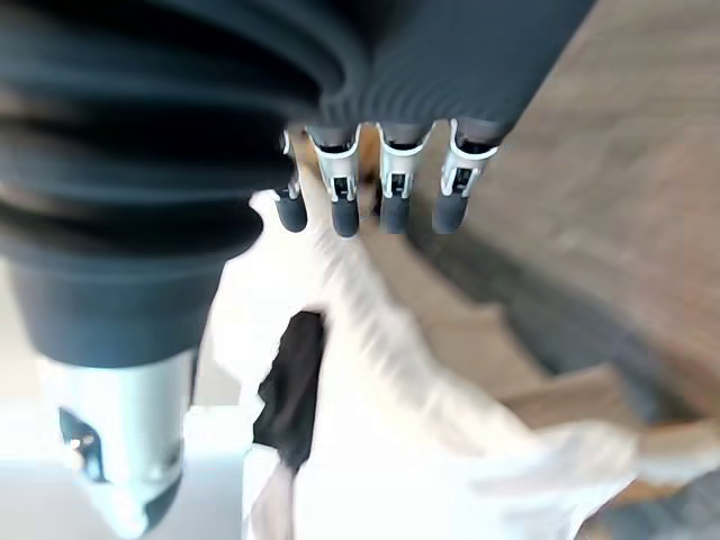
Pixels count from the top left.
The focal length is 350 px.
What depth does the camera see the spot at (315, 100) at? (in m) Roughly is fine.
0.07
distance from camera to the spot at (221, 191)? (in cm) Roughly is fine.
6
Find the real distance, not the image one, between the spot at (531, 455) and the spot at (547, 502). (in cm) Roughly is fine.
8
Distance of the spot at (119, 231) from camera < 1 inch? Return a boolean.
False
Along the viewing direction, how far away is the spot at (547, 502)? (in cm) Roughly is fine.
38
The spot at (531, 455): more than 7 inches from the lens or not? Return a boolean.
True
